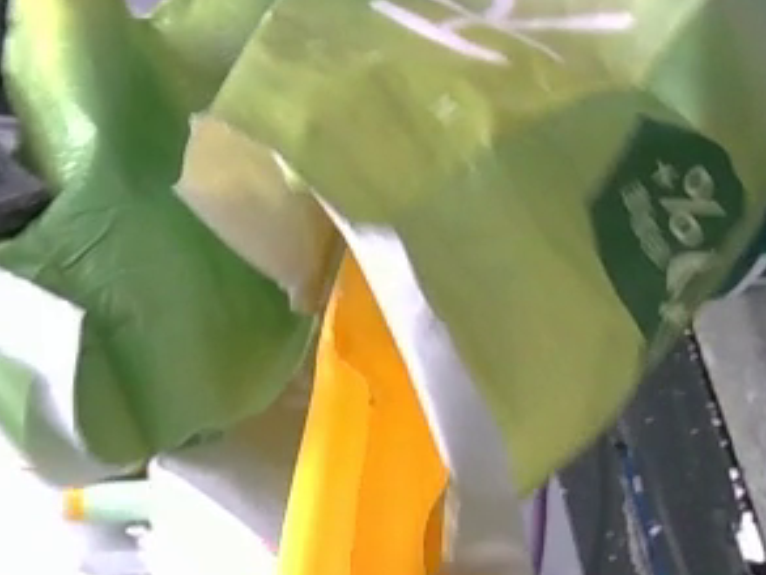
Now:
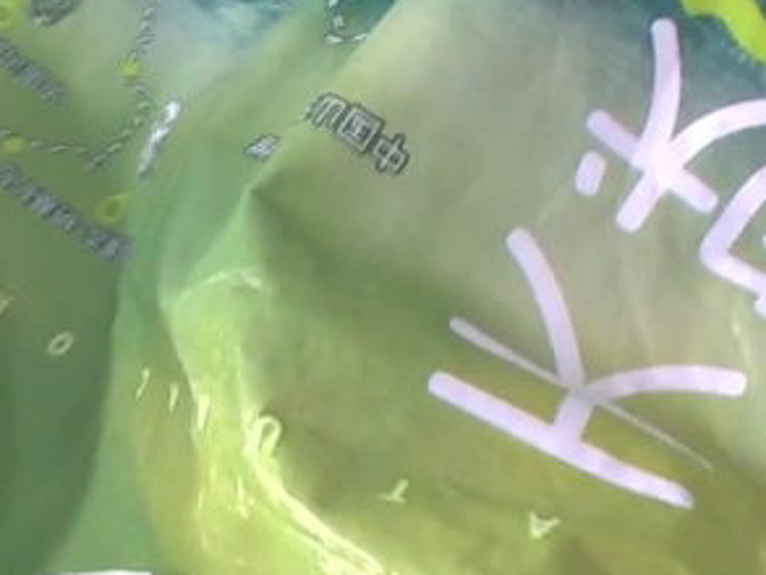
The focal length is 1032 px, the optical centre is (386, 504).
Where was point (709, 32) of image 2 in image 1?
out of view
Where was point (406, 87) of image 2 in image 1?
out of view
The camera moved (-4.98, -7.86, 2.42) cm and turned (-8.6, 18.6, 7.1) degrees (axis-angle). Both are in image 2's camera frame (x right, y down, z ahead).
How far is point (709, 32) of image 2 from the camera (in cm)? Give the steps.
Same point in image 1: out of view, so can't triangulate
Depth: about 8.9 cm
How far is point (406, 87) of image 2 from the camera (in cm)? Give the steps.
Same point in image 1: out of view, so can't triangulate
Depth: about 9.0 cm
